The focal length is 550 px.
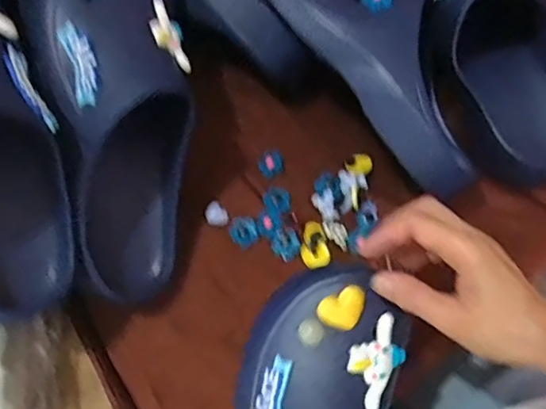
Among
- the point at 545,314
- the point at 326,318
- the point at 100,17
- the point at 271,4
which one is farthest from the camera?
the point at 271,4

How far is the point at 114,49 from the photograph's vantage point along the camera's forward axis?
0.424 m

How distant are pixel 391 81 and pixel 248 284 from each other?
0.216 metres

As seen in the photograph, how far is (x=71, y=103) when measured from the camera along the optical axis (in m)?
0.417

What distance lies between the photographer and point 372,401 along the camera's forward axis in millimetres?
368

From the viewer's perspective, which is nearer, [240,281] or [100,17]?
[100,17]

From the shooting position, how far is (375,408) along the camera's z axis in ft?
1.202

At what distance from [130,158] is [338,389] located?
0.249 metres

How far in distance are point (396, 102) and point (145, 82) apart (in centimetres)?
20.0

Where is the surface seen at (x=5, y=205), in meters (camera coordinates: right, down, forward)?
(-0.200, 0.001, 0.409)

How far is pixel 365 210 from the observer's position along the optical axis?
20.05 inches

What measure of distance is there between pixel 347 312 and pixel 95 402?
239 millimetres

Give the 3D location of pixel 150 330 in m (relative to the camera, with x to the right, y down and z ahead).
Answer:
(-0.109, 0.113, 0.487)

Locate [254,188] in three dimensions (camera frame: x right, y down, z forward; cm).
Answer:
(-1.8, -1.6, 53.2)

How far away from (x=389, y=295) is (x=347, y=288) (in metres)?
0.038

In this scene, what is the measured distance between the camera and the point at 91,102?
415mm

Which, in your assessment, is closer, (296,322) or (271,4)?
(296,322)

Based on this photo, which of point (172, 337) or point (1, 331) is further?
point (172, 337)

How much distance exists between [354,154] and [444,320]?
225 millimetres

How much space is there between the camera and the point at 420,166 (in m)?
0.443

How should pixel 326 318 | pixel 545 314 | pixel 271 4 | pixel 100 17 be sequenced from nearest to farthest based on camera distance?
pixel 545 314
pixel 326 318
pixel 100 17
pixel 271 4

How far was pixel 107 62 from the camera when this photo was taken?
0.419 meters

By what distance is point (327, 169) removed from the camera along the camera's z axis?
533mm
